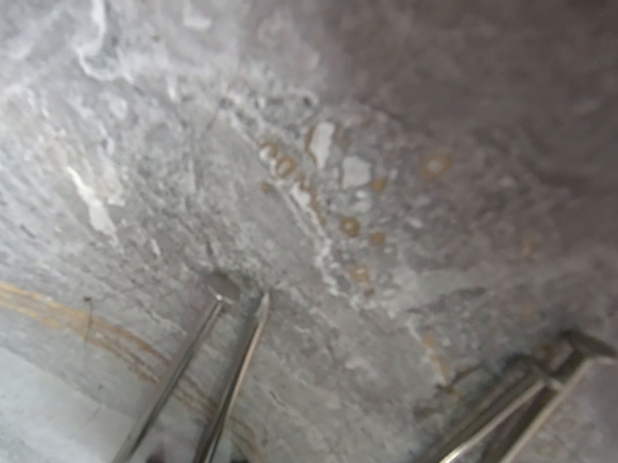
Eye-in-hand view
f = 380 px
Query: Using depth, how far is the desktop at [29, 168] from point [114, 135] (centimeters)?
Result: 1.5 cm
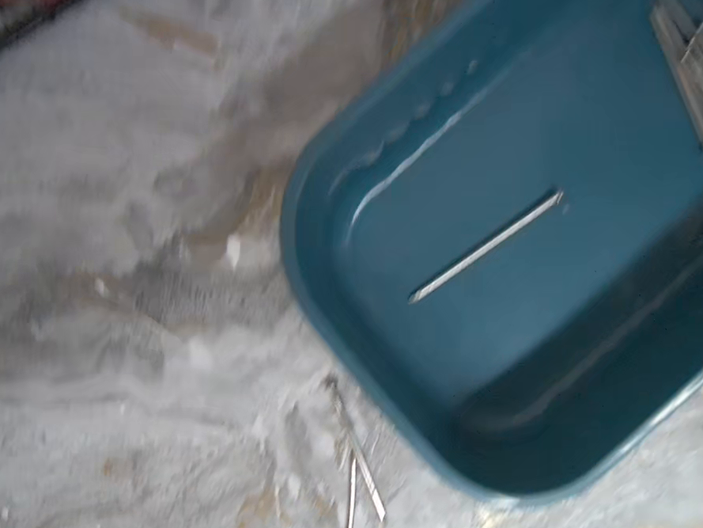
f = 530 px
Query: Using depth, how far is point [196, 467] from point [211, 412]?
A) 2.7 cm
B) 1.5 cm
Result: A) 2.7 cm
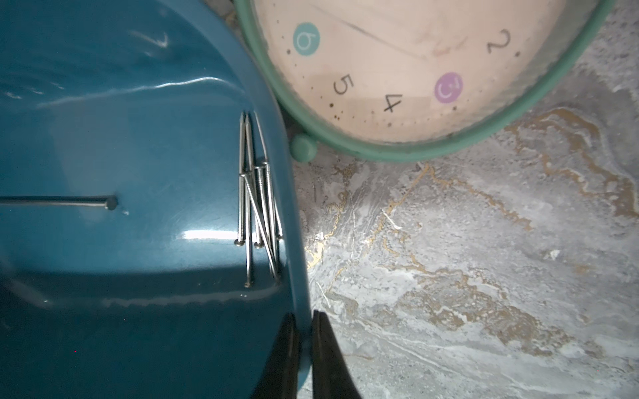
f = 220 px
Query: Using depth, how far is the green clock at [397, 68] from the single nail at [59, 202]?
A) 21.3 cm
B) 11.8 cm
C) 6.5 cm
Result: A) 21.3 cm
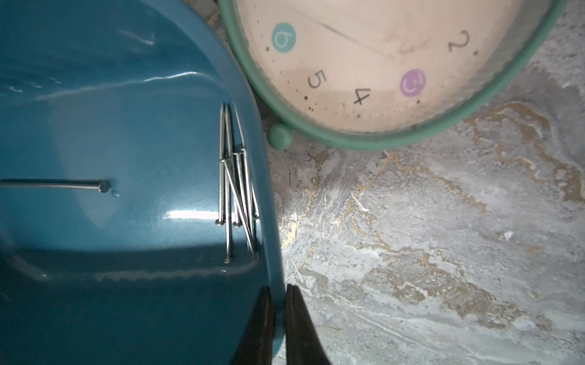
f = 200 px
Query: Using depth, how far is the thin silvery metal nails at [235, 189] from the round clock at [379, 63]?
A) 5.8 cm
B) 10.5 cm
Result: B) 10.5 cm
